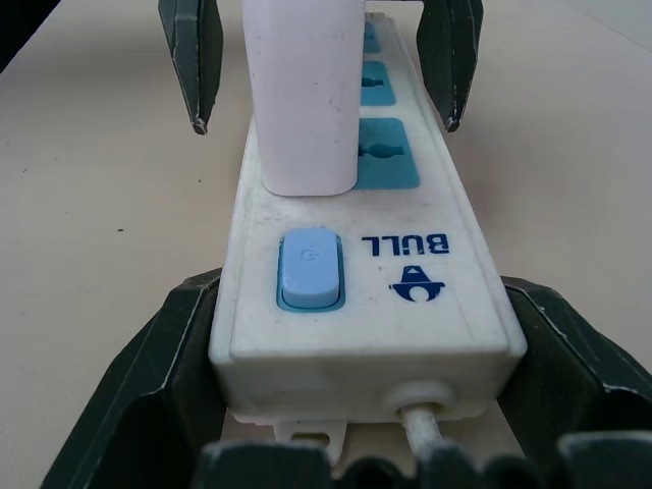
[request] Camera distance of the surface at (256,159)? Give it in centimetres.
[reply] Around 10.3 centimetres.
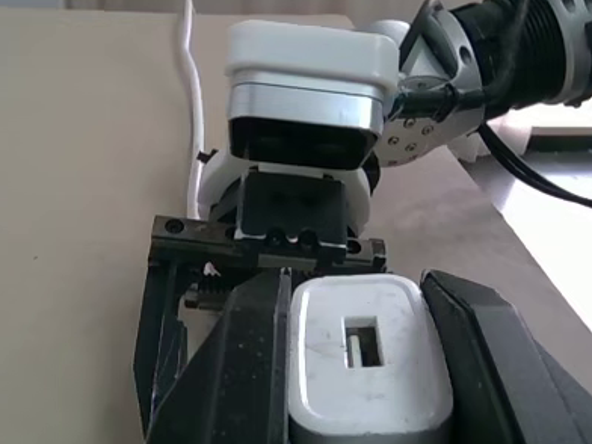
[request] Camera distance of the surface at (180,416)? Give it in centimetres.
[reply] Around 6.5 centimetres.
